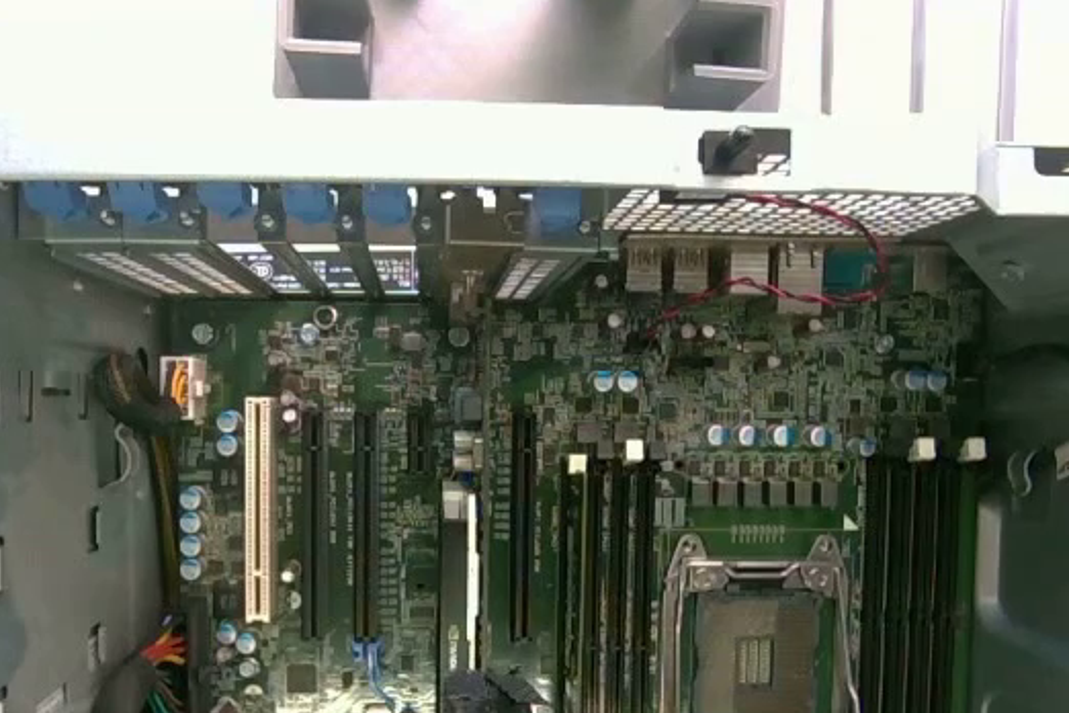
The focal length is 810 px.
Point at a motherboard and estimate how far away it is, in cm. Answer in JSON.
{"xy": [594, 498], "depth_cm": 31.7}
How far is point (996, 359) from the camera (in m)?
0.315
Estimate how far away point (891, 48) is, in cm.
33.7
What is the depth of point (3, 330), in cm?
20.1
